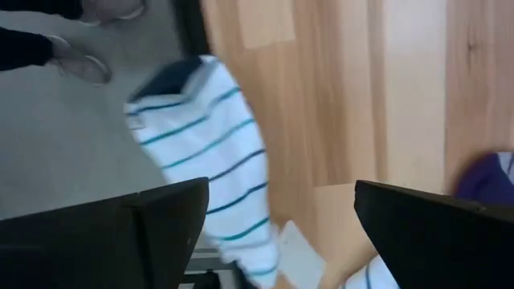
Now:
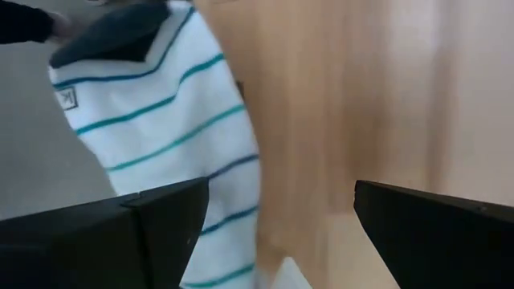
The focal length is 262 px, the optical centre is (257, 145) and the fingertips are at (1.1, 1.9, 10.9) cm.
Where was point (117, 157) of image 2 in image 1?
[171, 158]
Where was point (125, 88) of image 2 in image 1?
[173, 112]
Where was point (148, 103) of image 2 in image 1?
[190, 118]
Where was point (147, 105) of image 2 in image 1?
[188, 122]
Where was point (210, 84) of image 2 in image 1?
[231, 107]
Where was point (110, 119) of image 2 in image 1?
[165, 133]
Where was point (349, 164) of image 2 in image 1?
[324, 142]
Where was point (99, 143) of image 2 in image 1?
[158, 149]
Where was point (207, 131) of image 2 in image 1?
[231, 136]
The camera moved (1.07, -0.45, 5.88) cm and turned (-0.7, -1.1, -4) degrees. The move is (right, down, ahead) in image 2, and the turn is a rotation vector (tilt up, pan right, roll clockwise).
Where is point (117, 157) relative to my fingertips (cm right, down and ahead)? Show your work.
Same point in image 1: (171, 158)
Lens distortion: small
With the camera's turn undone = (171, 158) rotated by (0.7, 1.1, 4) degrees = (176, 149)
Shift in x = 176 - 117 = 59 px
Pixels from centre = 176 - 257 = -81 px
Depth = (focal length * move right - pixels from centre * move ahead) / shift = (262 * 1.07 - (-81) * 5.88) / 59 = (280.34 - (-476.28)) / 59 = 756.62 / 59 = 12.8 cm
Right of the camera = (x - centre x) * depth / focal length = (117 - 257) * 12.8 / 262 = -6.8 cm
Down from the camera = (y - centre y) * depth / focal length = (157 - 145) * 12.8 / 262 = 0.6 cm
Offset = (right, down, depth) - fingertips = (-6.8, 0.6, 12.8) - (1.1, 1.9, 10.9) = (-7.9, -1.3, 1.9) cm
Would closing now pinch that exact spot? no
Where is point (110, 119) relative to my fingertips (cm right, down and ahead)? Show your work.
Same point in image 1: (165, 133)
Lens distortion: small
With the camera's turn undone = (165, 133) rotated by (0.7, 1.1, 4) degrees = (172, 124)
Shift in x = 172 - 110 = 62 px
Pixels from centre = 172 - 257 = -85 px
Depth = (focal length * move right - pixels from centre * move ahead) / shift = (262 * 1.07 - (-85) * 5.88) / 62 = (280.34 - (-499.8)) / 62 = 780.14 / 62 = 12.6 cm
Right of the camera = (x - centre x) * depth / focal length = (110 - 257) * 12.6 / 262 = -7.1 cm
Down from the camera = (y - centre y) * depth / focal length = (119 - 145) * 12.6 / 262 = -1.3 cm
Offset = (right, down, depth) - fingertips = (-7.1, -1.3, 12.6) - (1.1, 1.9, 10.9) = (-8.2, -3.2, 1.7) cm
Would closing now pinch that exact spot? no
